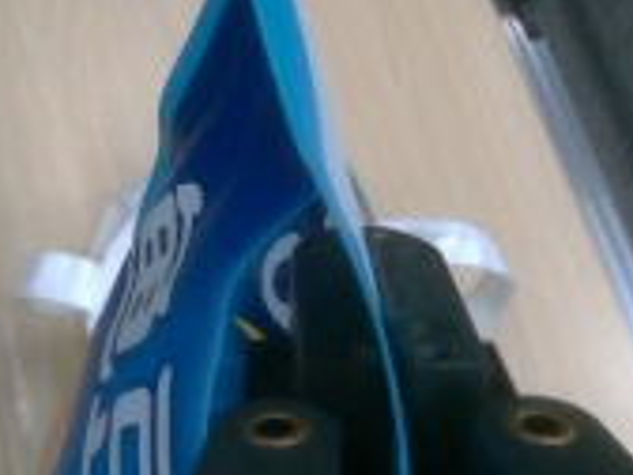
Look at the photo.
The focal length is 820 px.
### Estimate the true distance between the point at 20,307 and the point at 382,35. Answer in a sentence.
Measured point to point, the point at 20,307 and the point at 382,35 are 327mm apart.

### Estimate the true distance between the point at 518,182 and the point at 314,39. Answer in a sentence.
Measured point to point, the point at 518,182 and the point at 314,39 are 178mm apart.

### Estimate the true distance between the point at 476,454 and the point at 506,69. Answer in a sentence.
Measured point to point, the point at 476,454 and the point at 506,69 are 596mm apart.

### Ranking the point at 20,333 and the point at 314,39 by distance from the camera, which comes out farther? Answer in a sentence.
Of the pair the point at 20,333 and the point at 314,39, the one farther out is the point at 314,39.

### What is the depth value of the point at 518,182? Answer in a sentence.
The estimated depth of the point at 518,182 from the camera is 594mm.

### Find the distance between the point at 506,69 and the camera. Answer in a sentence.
The camera is separated from the point at 506,69 by 634mm.

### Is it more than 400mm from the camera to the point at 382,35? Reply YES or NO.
YES

